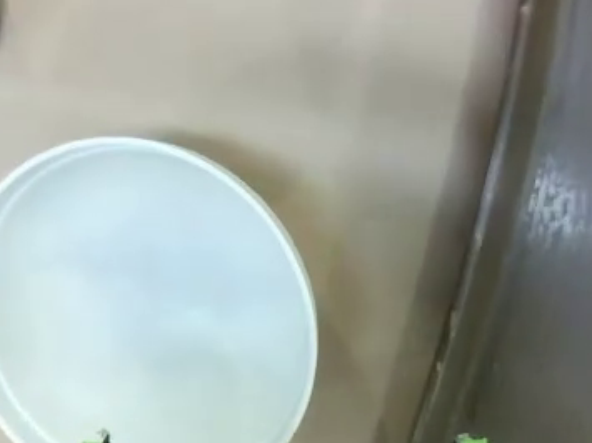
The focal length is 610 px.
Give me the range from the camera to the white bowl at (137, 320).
Approximately 21.5 cm.
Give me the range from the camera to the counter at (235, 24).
Approximately 19.6 cm.
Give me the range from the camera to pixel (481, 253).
Approximately 19.3 cm.
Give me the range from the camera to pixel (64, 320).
Approximately 21.9 cm.
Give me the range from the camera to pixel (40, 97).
Approximately 20.7 cm.
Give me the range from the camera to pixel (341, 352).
Approximately 20.8 cm.
